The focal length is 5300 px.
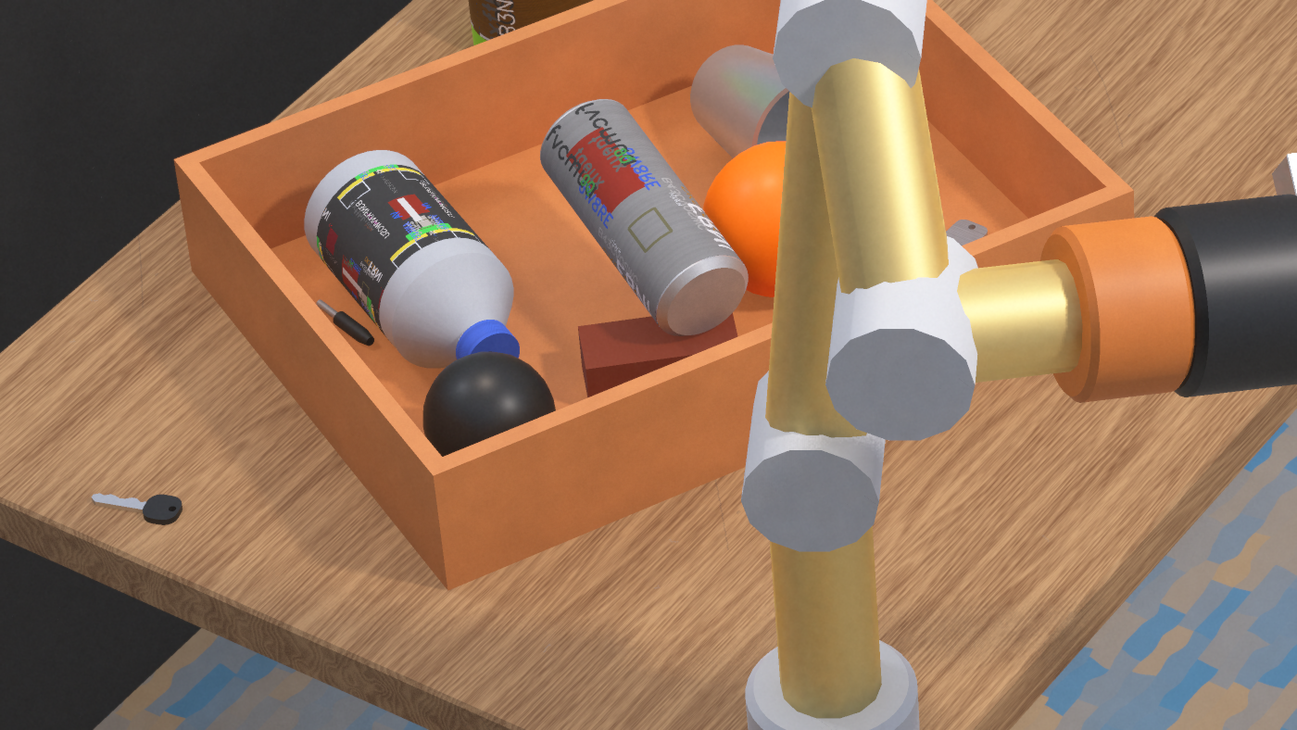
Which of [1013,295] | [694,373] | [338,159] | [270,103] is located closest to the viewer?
[1013,295]

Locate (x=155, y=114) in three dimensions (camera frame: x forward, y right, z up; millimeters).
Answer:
(3437, -320, 163)

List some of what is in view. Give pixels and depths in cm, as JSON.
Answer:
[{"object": "key", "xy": [150, 509], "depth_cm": 266.0}, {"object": "can", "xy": [644, 218], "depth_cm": 267.7}]

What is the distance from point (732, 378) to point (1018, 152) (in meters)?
0.246

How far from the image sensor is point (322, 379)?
2.664 m

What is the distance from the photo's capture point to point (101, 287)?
2.805 meters

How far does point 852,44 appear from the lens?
86.54 inches

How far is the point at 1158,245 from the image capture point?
7.255 ft

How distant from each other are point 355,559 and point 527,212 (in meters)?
0.279

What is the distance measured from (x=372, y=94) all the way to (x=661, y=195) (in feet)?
0.645

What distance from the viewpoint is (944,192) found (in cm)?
281.2

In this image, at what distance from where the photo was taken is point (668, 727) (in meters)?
2.517

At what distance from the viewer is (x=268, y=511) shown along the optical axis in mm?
2657

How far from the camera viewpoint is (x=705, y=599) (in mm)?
2584

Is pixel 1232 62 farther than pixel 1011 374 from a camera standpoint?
Yes

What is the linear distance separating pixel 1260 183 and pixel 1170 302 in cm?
61.5

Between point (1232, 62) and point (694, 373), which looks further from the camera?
point (1232, 62)

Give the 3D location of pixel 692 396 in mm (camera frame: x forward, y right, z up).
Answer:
(2612, 22, -16)
